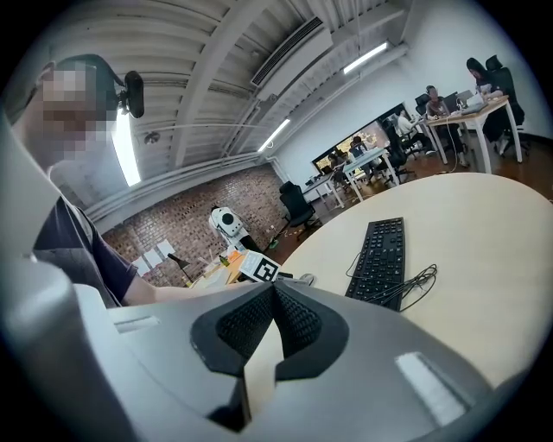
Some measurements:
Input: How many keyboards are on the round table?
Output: One keyboard.
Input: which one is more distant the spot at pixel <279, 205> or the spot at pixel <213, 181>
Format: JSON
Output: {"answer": "spot at pixel <279, 205>"}
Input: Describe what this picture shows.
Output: A wide-angle view over a gripper shows a pale round table with a black keyboard on it, a person on the left, and people sitting at desks in the background of an office with a brick wall.
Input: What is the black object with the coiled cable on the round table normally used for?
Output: It is a keyboard, used for typing on a computer.
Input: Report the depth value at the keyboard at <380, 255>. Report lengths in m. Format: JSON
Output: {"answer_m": 0.29}
